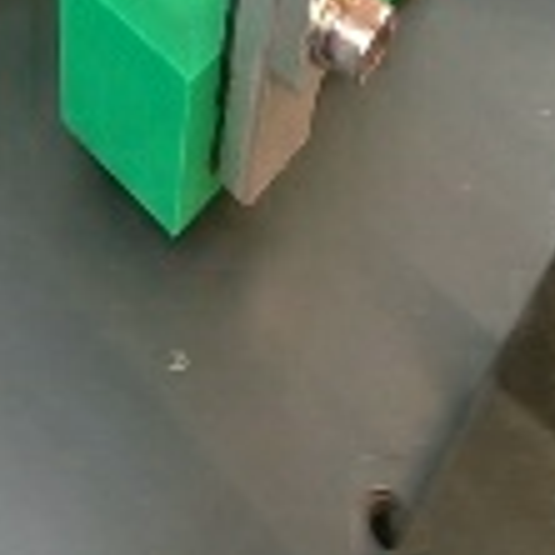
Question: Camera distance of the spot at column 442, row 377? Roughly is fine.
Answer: 15 centimeters

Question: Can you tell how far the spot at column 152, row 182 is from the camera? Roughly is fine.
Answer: 15 centimeters

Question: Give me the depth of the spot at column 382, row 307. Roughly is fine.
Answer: 15 centimeters

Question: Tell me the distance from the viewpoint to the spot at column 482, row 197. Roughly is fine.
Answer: 17 centimeters

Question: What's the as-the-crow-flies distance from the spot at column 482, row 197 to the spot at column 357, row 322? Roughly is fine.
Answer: 4 centimeters

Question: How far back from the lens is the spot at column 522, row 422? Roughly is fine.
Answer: 14 centimeters

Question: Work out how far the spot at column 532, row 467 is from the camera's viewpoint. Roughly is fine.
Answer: 14 centimeters

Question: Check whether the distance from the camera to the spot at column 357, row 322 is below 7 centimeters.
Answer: no

